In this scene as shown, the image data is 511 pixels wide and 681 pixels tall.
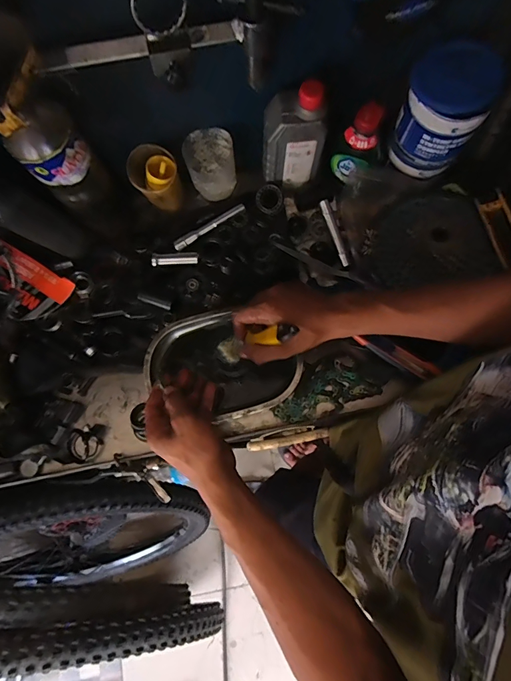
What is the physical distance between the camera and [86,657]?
26.38 inches

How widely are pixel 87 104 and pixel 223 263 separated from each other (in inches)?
10.58

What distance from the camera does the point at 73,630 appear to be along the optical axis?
0.682m

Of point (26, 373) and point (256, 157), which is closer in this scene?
point (26, 373)

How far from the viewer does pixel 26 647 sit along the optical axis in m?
0.648

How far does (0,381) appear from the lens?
539 millimetres

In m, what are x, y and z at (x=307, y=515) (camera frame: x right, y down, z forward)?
(0.091, 0.307, 0.681)

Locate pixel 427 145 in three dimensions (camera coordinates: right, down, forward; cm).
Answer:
(22.4, -25.4, 50.8)

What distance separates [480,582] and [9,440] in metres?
0.548

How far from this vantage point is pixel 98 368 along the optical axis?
0.572 meters

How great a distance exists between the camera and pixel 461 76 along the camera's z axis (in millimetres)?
468

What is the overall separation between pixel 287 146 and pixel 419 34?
0.612 ft

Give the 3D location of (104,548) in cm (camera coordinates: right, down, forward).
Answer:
(-46.9, 64.7, 121.1)

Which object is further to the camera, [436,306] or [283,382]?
[283,382]

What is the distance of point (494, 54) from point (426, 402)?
1.343 ft

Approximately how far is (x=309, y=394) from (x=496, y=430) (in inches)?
12.39

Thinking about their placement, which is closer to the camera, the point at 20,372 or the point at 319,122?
the point at 319,122

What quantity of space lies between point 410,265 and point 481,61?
0.247m

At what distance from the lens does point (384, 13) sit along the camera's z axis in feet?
1.324

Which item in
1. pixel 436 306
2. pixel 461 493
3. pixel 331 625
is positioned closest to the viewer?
pixel 461 493

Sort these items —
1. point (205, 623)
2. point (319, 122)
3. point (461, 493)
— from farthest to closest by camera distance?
point (205, 623), point (319, 122), point (461, 493)

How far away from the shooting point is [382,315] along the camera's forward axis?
1.469 ft

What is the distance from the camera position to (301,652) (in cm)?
33.5
